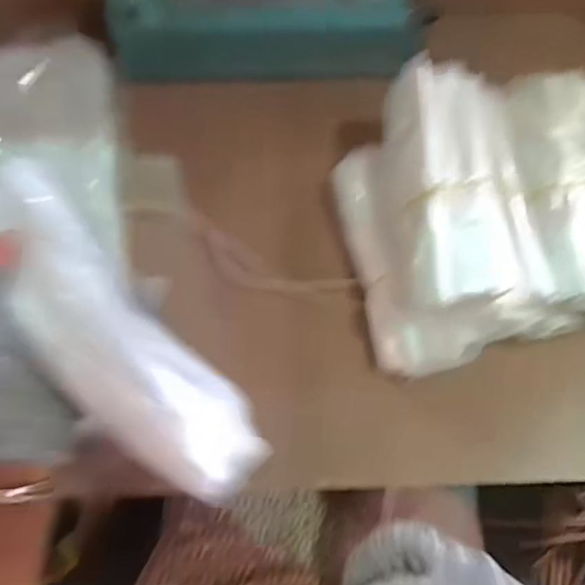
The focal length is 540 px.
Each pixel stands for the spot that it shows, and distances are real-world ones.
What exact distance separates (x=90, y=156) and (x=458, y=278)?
1.236 ft

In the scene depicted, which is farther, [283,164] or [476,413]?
[283,164]

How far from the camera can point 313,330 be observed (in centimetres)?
47.1

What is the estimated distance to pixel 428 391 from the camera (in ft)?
1.571

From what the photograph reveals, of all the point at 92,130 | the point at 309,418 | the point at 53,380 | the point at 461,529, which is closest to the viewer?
the point at 53,380

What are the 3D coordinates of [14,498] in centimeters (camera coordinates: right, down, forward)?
(-14.9, 11.3, 30.2)

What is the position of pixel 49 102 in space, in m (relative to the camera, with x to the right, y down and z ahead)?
(-0.232, -0.181, 0.570)

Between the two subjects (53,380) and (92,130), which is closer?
(53,380)

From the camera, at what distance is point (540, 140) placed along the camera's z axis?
459 mm

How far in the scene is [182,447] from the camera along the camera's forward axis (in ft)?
0.858

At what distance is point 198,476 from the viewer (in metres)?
0.262

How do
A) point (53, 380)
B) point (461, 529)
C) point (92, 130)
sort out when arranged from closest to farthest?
point (53, 380) → point (461, 529) → point (92, 130)

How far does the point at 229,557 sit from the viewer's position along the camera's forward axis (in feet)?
1.669

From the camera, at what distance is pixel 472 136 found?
1.475 ft

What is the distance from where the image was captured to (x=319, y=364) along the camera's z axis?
0.459m

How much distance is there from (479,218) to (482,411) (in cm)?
18.0

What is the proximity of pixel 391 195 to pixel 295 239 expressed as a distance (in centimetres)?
10.5

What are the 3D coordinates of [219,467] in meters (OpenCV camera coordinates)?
(-0.035, 0.088, 0.269)

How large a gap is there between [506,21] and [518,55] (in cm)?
3.6

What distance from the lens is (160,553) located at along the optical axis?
516 mm

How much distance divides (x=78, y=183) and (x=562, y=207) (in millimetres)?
442

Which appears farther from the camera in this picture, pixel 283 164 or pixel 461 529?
pixel 283 164

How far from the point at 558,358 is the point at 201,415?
0.359 meters
